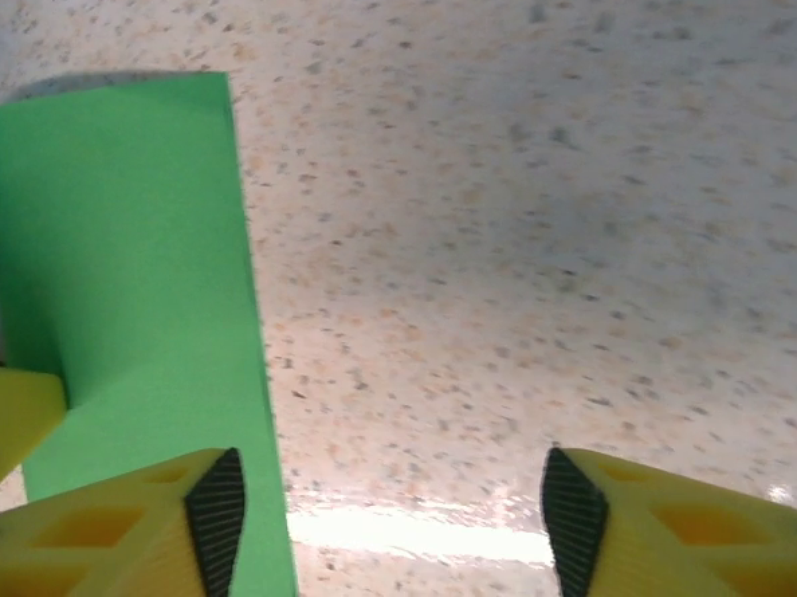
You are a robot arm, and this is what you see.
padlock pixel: Not in view.
left or right from the gripper to the paper at pixel 122,250: Left.
